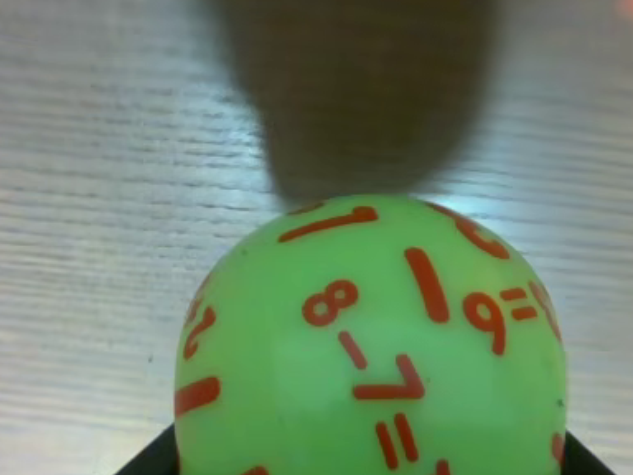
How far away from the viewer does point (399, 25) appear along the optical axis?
97mm

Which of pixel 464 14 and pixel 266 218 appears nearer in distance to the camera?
pixel 464 14

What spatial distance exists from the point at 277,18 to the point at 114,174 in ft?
0.170

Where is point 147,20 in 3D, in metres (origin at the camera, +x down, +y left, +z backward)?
(-0.040, 0.031, -0.100)

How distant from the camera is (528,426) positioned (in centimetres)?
6.2

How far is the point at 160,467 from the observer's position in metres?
0.067

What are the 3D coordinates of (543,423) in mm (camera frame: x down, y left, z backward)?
(23, -28, -63)

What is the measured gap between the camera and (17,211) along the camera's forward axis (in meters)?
0.131

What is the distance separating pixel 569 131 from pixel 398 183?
38 millimetres

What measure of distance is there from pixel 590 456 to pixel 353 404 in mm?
33

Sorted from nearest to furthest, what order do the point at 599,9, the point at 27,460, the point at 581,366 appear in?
the point at 599,9 < the point at 581,366 < the point at 27,460

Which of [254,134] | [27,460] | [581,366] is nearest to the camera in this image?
[254,134]

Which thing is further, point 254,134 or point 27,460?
point 27,460

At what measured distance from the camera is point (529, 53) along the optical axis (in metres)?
0.099

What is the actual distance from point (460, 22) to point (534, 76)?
19 millimetres

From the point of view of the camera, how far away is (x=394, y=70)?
10.3 cm

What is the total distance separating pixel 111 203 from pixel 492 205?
8.9 cm

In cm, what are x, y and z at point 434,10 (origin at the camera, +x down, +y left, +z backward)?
(-4.1, -2.2, -9.5)

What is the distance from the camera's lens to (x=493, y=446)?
0.059 m

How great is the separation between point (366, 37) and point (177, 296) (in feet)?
0.280

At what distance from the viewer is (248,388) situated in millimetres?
62

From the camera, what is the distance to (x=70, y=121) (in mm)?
115
